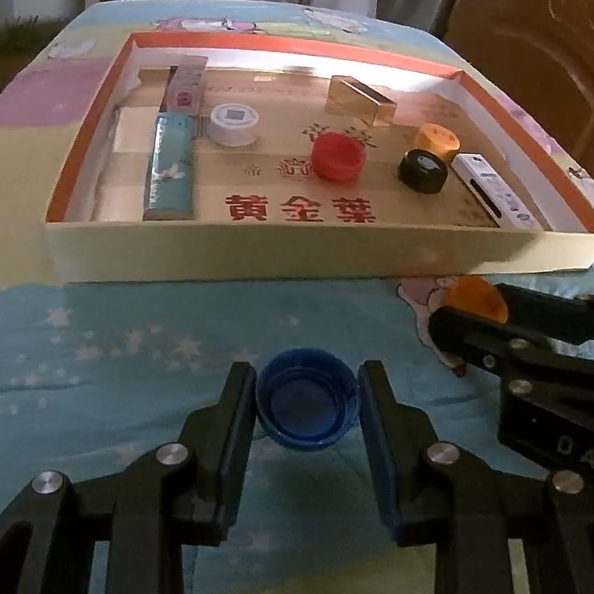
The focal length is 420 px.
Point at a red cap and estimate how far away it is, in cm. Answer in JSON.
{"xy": [338, 156], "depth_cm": 22.5}
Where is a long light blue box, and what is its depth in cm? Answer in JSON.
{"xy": [172, 167], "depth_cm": 19.1}
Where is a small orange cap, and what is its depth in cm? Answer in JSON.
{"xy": [437, 139], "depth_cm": 26.5}
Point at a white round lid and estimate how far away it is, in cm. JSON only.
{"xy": [234, 124], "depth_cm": 22.2}
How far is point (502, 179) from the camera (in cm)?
25.3
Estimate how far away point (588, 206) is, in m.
0.229
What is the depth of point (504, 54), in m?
0.812
